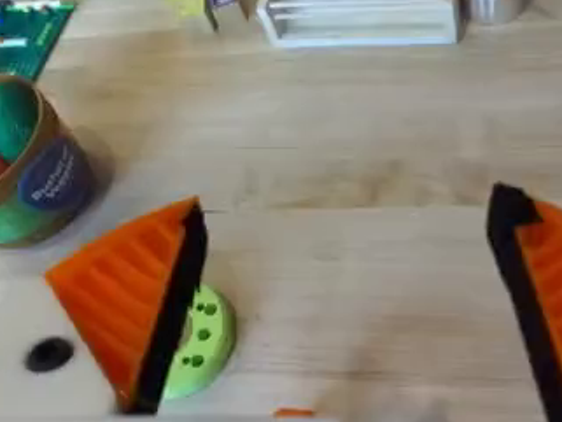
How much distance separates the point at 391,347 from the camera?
47.6 centimetres

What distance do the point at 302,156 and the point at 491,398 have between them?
26.1 cm

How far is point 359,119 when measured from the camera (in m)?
0.59

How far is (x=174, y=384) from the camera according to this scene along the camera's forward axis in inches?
19.28

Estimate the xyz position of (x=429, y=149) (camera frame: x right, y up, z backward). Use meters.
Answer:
(0.131, 0.054, -0.552)

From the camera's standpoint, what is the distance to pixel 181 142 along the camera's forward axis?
2.062 ft

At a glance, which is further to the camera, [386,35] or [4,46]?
[4,46]

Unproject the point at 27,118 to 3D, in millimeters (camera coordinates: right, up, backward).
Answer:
(-216, 80, -564)

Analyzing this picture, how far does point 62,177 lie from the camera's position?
58.8 cm

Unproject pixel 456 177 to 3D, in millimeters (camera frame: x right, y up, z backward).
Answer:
(148, 28, -531)

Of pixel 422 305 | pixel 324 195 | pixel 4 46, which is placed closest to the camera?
pixel 422 305

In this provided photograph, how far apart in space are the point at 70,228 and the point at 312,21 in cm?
30.7

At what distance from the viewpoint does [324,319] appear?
499 millimetres

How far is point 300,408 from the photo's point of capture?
0.47 meters

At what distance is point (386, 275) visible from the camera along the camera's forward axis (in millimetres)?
504

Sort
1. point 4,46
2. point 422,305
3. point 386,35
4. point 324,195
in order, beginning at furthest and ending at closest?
1. point 4,46
2. point 386,35
3. point 324,195
4. point 422,305

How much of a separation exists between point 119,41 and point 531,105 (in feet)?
1.49

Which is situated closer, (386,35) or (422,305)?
(422,305)

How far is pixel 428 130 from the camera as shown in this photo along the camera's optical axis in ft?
1.85

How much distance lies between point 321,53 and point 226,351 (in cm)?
31.3

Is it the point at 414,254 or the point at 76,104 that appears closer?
the point at 414,254

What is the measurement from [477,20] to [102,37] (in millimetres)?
418

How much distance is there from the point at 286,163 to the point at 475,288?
0.665 ft
